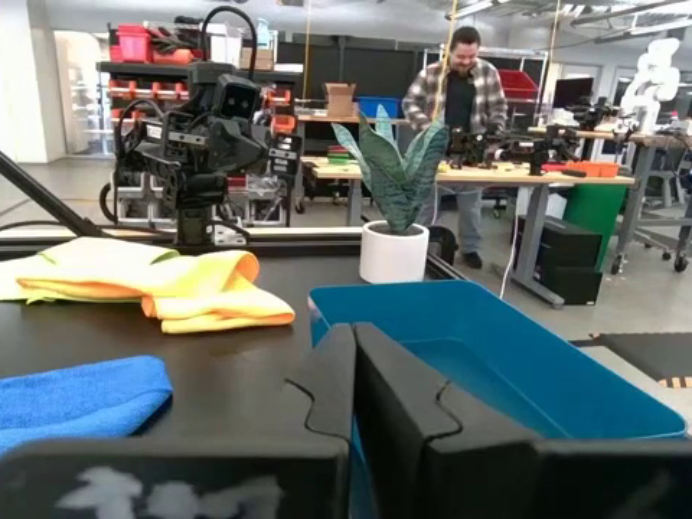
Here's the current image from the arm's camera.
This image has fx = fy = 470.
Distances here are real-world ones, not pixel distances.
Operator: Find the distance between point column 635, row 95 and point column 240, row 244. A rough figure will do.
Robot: About 344 centimetres.
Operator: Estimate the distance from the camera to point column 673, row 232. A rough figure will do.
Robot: About 383 centimetres.
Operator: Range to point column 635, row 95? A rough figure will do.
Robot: About 327 centimetres.
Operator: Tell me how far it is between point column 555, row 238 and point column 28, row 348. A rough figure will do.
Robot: About 281 centimetres.
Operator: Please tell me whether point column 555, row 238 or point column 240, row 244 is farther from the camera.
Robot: Point column 555, row 238.
